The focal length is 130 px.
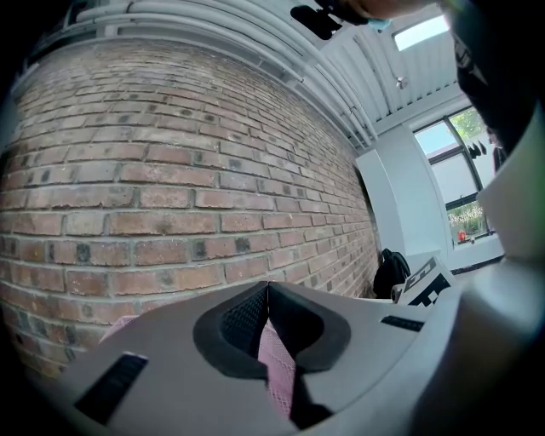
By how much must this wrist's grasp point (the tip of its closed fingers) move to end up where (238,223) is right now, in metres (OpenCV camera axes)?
(-0.093, -0.040, 0.213)

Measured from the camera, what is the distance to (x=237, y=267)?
11.53 inches

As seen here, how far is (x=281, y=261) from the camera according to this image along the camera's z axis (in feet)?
1.229

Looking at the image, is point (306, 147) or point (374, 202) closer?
point (306, 147)

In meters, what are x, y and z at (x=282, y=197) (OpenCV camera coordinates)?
(0.039, -0.071, 0.444)

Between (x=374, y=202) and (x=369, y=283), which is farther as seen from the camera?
(x=374, y=202)

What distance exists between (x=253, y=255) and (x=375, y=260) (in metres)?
1.335

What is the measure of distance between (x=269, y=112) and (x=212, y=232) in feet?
2.148

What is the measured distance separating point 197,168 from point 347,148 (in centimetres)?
184.8

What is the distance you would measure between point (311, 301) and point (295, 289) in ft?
0.059

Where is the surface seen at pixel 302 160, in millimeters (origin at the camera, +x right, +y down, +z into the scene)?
(158, -290, 603)

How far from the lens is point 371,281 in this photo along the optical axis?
87.2 centimetres

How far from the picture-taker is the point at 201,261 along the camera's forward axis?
0.250 metres

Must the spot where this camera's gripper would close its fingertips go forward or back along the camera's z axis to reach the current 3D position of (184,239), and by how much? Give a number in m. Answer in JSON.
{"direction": "forward", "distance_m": 0.129}

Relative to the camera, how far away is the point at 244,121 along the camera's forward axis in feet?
1.421

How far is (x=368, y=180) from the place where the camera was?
1.180 m

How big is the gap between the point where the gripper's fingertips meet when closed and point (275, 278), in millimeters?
265

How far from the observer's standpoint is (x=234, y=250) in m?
0.300

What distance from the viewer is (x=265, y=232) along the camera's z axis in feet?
1.213

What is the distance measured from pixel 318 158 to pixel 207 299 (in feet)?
2.817

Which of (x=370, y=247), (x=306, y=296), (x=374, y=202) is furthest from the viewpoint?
(x=374, y=202)

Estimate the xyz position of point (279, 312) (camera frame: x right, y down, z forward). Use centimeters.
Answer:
(0.7, 7.2, 8.6)

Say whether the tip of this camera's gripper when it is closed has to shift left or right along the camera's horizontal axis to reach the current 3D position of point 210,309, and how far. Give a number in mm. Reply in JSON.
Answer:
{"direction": "left", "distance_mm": 43}

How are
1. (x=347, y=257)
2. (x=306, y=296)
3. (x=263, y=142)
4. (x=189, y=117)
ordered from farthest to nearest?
(x=347, y=257)
(x=263, y=142)
(x=189, y=117)
(x=306, y=296)

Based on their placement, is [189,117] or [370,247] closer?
[189,117]

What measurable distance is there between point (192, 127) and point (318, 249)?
62.0 centimetres

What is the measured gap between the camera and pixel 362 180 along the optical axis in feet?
4.847
